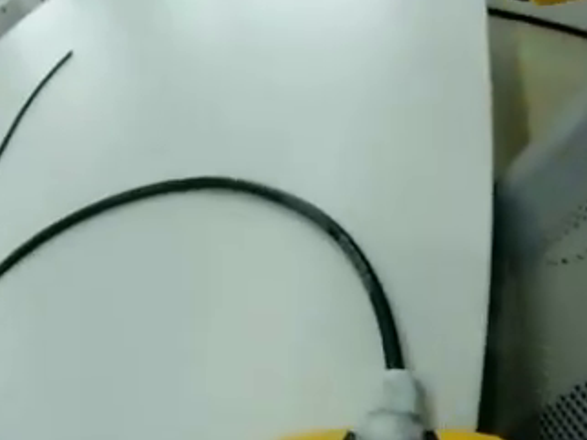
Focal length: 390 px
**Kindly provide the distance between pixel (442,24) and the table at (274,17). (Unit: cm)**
15.3 centimetres

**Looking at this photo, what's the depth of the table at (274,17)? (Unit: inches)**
13.1 inches

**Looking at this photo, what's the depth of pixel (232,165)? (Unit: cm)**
21.0 centimetres

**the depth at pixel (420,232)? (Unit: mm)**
163 millimetres

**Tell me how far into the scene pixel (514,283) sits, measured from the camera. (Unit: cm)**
15.1 centimetres

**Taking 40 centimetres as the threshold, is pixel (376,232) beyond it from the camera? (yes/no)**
No

